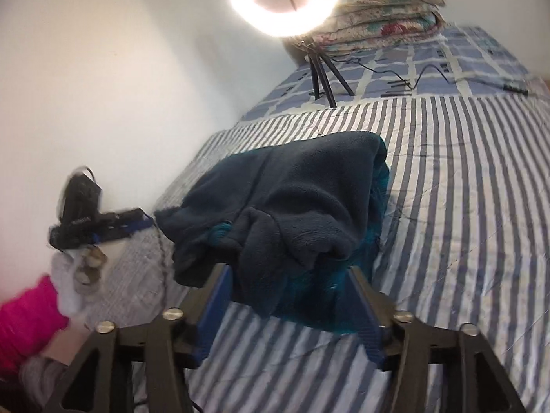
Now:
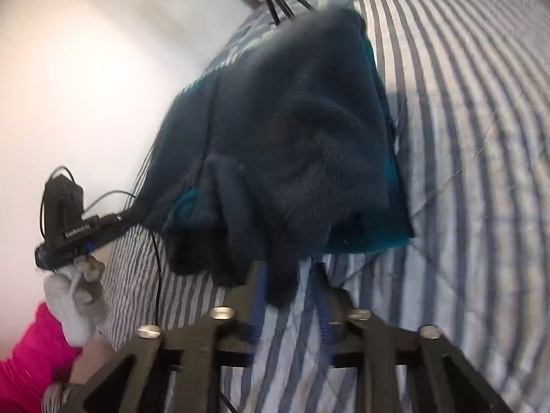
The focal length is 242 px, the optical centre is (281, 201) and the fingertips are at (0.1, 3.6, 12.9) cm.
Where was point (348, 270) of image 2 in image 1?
[318, 342]
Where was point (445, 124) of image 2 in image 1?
[420, 251]
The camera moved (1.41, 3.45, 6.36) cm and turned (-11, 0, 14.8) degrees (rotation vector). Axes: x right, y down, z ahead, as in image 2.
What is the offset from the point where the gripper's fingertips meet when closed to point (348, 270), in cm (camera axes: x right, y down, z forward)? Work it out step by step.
Match in image 1: (318, 342)
Lens distortion: too large to triangulate
Depth by eye ~ 16.5 cm
Right of the camera ~ 4.8 cm
Down from the camera ~ 5.0 cm
Offset = (right, down, depth) - fingertips = (4.8, 5.0, 16.5) - (0.1, 3.6, 12.9) = (4.7, 1.4, 3.6) cm
Would the fingertips close on that exact spot? no
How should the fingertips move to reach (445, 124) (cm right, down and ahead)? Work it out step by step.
Match in image 1: (420, 251)
Lens distortion: too large to triangulate
Depth by eye ~ 16.0 cm
Right of the camera ~ 13.6 cm
Down from the camera ~ -6.4 cm
Offset = (right, down, depth) - fingertips = (13.6, -6.4, 16.0) - (0.1, 3.6, 12.9) = (13.5, -10.0, 3.1) cm
Would the fingertips close on that exact spot? no
